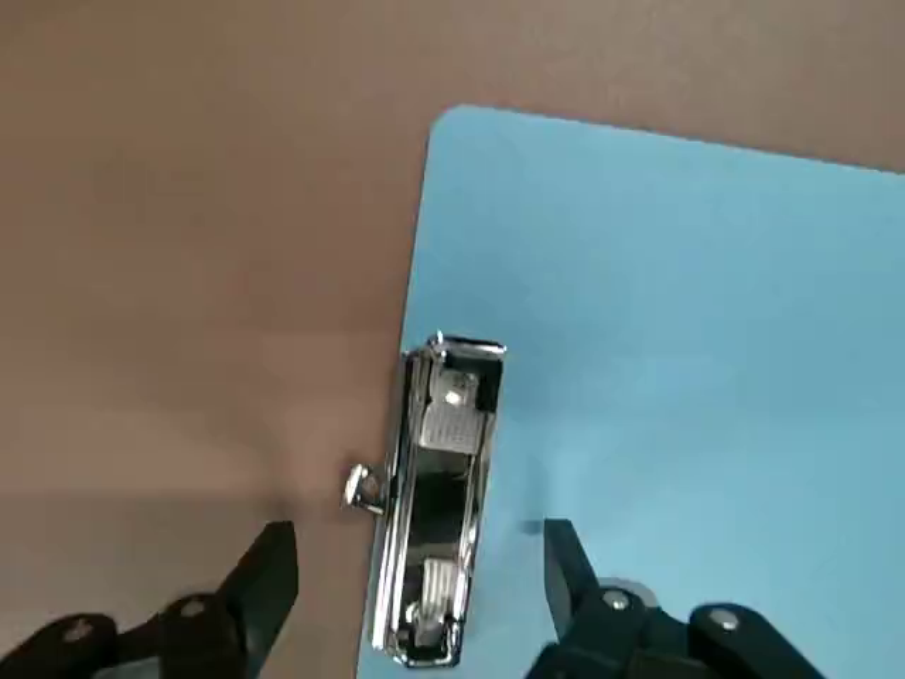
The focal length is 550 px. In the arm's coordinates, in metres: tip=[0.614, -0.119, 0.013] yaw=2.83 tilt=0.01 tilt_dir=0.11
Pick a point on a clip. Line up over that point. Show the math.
Clip: at (440, 495)
Going straight down, the gripper lands at: (424, 530)
Offset right in the picture ≈ 0.005 m
Offset up in the picture ≈ 0.011 m
Picture right, in the arm's axes = (cos(yaw), sin(yaw)) = (cos(2.83), sin(2.83)) = (-0.952, 0.307)
Picture up, in the arm's axes = (-sin(yaw), cos(yaw)) = (-0.307, -0.952)
Move = offset right * picture right + offset up * picture up = 0.005 * (-0.952, 0.307) + 0.011 * (-0.307, -0.952) = (-0.008, -0.009) m
Target = tip + move = (0.614, -0.119) + (-0.008, -0.009) = (0.606, -0.128) m
Distance to move = sqrt((-0.008)^2 + (-0.009)^2) = 0.012 m
Lined up to begin with (within 0.02 m)? 0.012 < 0.02, so yes
